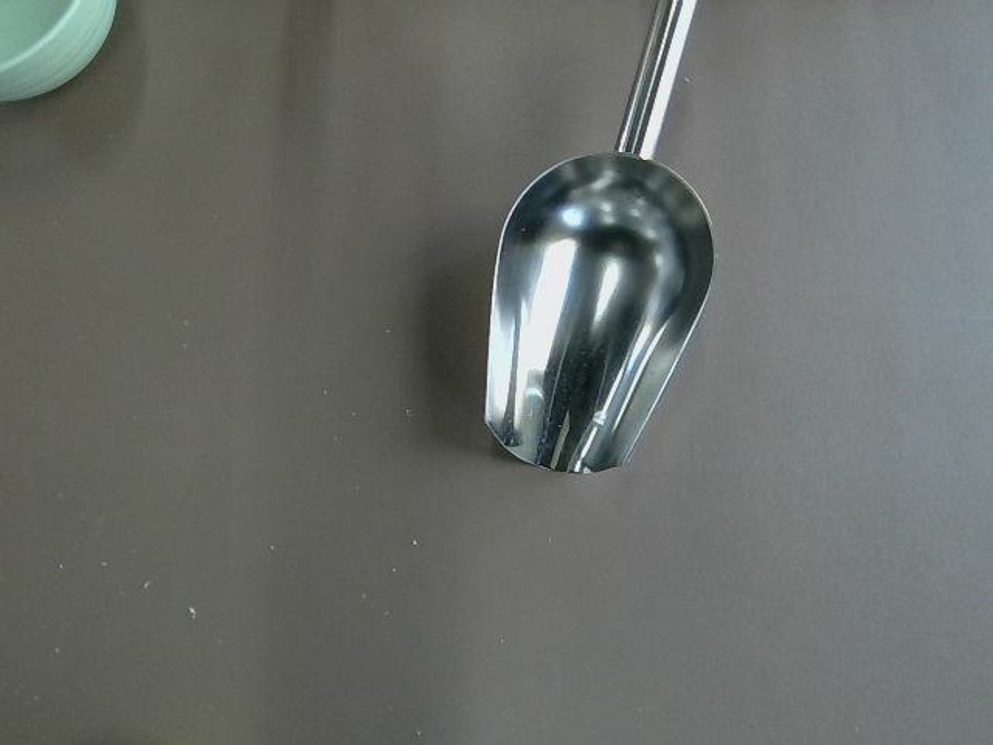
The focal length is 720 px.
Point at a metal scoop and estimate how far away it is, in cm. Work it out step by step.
Location: (605, 263)
Opposite edges: (507, 219), (712, 247)
Size in the image = √((712 - 507)² + (247 - 219)²) = 207 px
True size ≈ 9.3 cm
Distance = focal length × true size / size in the image = 720 × 9.3 / 207 = 32.3 cm
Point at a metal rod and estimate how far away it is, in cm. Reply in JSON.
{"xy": [649, 86], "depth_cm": 32.5}
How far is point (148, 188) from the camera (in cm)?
38.4
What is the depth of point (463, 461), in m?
0.353
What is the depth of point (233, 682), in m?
0.342
